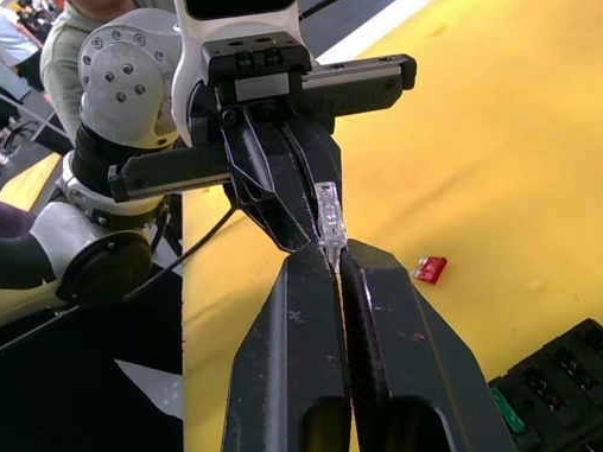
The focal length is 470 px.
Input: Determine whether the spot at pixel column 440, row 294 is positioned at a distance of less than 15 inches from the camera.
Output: yes
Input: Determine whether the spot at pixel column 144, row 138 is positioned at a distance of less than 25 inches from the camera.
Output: yes
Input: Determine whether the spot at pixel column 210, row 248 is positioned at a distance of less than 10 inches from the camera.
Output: no
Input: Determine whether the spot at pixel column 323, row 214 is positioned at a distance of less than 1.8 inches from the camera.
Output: no
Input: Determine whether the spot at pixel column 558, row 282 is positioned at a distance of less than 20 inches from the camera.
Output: yes
